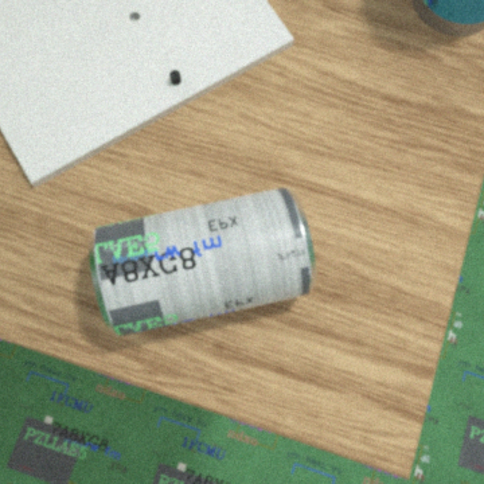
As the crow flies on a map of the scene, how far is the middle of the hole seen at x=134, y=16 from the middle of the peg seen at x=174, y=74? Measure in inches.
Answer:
~2.3 in
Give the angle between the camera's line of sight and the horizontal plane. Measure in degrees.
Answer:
~76 deg
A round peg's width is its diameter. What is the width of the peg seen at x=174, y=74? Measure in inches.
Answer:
~0.3 in
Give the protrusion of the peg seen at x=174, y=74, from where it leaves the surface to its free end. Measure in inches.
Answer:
~0.3 in
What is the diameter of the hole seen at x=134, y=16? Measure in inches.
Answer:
~0.3 in
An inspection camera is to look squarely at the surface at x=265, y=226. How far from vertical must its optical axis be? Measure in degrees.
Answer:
~8 deg
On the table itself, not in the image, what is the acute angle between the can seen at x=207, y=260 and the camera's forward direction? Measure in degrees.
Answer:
~73 deg
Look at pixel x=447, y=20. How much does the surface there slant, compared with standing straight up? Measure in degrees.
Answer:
~1 deg
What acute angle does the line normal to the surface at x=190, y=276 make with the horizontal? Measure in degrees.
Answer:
~66 deg
